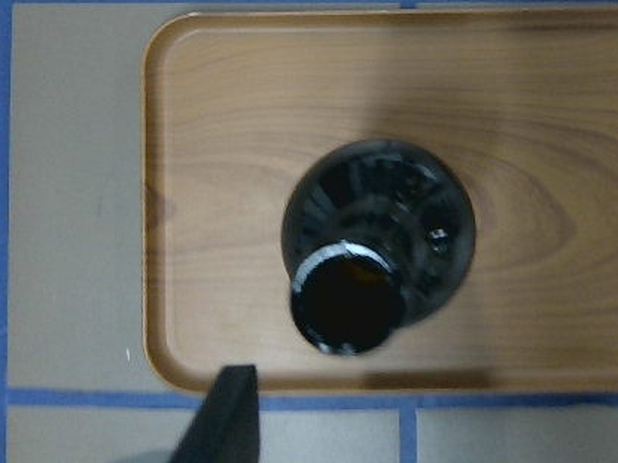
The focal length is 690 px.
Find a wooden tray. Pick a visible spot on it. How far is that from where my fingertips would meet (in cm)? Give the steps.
Where the fingertips would meet: at (457, 380), depth ≈ 16.0 cm
Wooden tray: at (544, 104), depth ≈ 40.7 cm
Forward = object depth - fingertip depth = 40.7 - 16.0 = 24.7 cm
Right of the fingertips ≈ 6.9 cm
Down from the fingertips ≈ -7.3 cm
Total distance = sqrt(forward^2 + right^2 + down^2) = sqrt(24.7^2 + 6.9^2 + (-7.3)^2) = 26.7 cm
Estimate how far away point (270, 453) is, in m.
0.406
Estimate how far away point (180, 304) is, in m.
0.406
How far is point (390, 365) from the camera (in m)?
0.406
